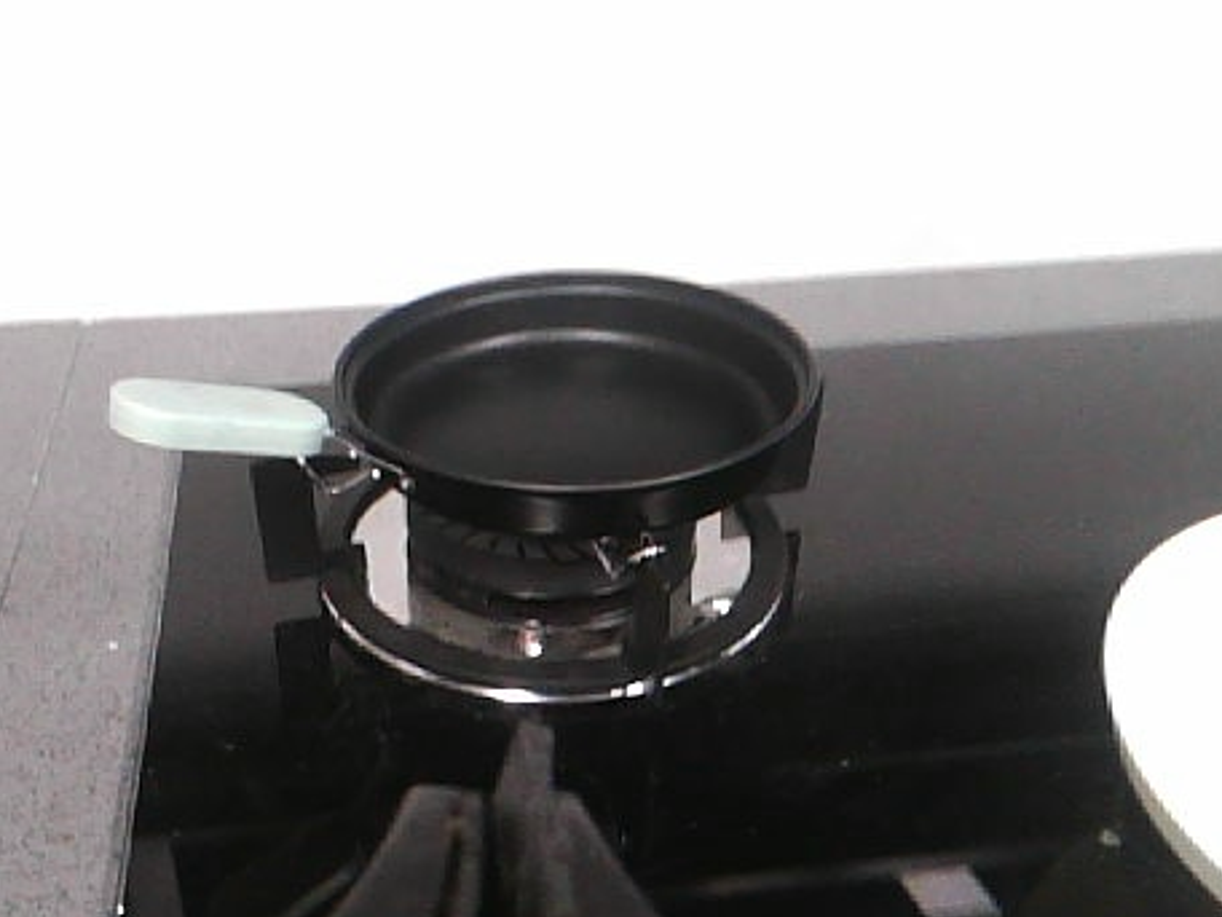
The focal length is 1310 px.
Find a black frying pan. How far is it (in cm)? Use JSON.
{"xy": [553, 403], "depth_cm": 50.8}
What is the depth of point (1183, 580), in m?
0.377
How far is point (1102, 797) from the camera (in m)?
0.405
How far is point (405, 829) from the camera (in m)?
0.106
